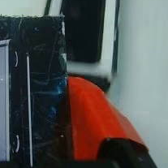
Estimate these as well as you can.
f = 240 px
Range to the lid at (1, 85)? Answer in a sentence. Its depth is about 101 millimetres.
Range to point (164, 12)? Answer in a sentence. Its depth is about 201 millimetres.
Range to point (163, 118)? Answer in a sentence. Its depth is about 159 millimetres.
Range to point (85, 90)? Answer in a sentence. Its depth is about 104 millimetres.
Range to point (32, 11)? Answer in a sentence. Its depth is about 194 millimetres.
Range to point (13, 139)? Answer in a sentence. Its depth is about 95 millimetres.
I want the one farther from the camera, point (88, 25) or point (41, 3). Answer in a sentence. Point (41, 3) is farther.
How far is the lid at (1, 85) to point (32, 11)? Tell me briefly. approx 109 millimetres
